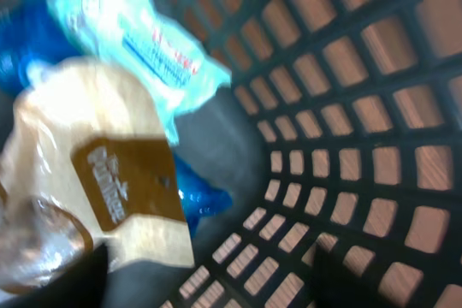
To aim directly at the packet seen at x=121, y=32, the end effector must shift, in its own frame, up.
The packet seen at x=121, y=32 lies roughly 157 millimeters from the fingertips.
